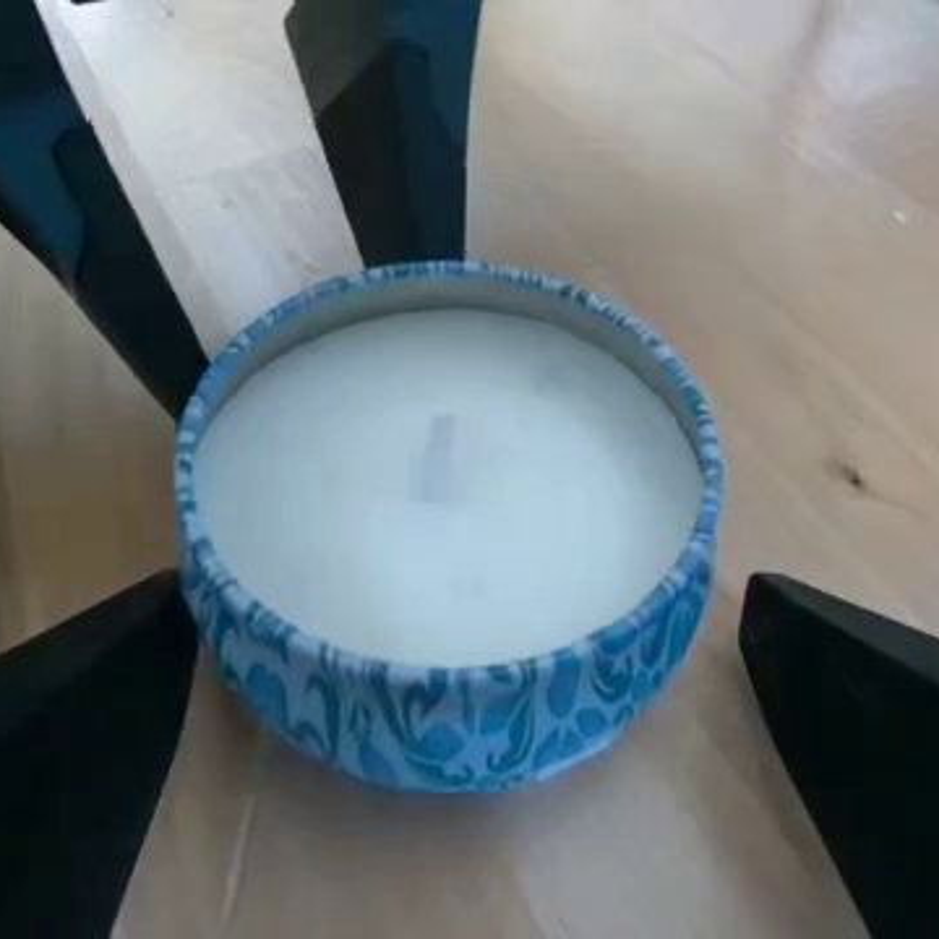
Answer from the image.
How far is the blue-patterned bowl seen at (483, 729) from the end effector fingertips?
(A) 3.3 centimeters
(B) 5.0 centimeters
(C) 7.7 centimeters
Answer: (A)
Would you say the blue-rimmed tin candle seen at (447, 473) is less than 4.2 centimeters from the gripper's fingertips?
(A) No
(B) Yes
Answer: (B)
